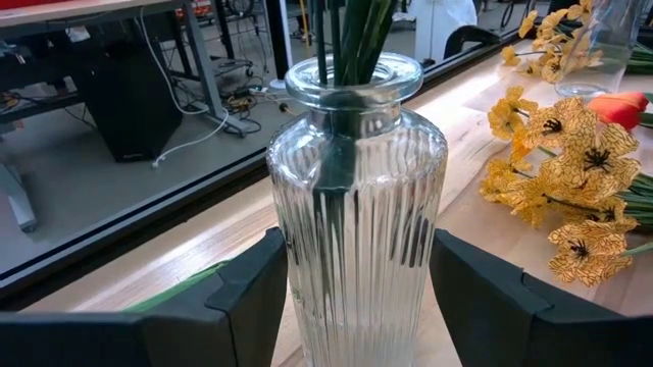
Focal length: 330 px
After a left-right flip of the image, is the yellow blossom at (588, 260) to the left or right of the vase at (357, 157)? Left
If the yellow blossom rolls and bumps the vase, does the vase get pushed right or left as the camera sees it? Left
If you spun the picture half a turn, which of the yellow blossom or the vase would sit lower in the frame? The vase
